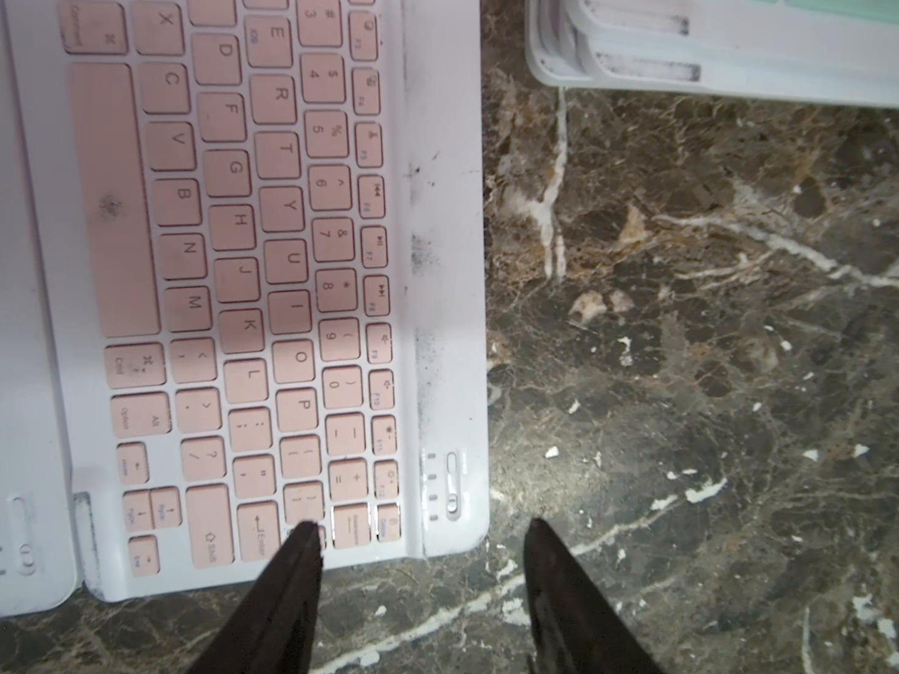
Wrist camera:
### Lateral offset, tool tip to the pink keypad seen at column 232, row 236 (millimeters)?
The lateral move that lines the hand up with the pink keypad seen at column 232, row 236 is 67 mm to the left.

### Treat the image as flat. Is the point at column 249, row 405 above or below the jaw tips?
In the image, the point at column 249, row 405 is above the jaw tips.

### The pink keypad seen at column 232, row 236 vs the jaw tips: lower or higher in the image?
In the image, the pink keypad seen at column 232, row 236 appears higher than the jaw tips.

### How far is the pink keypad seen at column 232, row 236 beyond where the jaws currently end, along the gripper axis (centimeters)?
The axial distance from the jaws to the pink keypad seen at column 232, row 236 is 8.3 cm.

